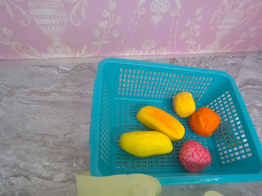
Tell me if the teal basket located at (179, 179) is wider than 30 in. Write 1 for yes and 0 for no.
0
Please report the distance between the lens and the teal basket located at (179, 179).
The camera is 0.269 m from the teal basket located at (179, 179).
